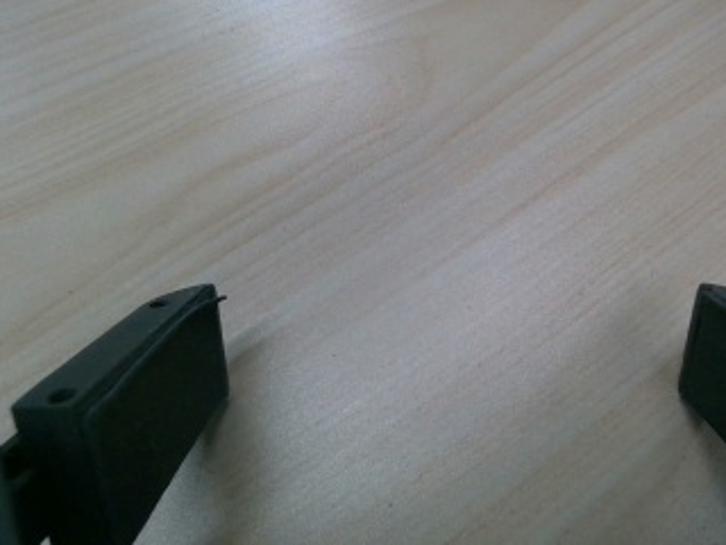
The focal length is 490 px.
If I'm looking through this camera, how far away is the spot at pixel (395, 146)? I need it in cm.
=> 13.3 centimeters
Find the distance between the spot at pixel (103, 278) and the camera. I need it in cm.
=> 12.1 centimeters
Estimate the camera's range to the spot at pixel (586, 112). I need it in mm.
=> 133 millimeters
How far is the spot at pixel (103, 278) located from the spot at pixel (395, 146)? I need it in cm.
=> 7.9 centimeters
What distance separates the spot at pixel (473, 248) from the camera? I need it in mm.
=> 117 millimeters
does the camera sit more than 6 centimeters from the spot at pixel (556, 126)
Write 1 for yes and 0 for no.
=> 1
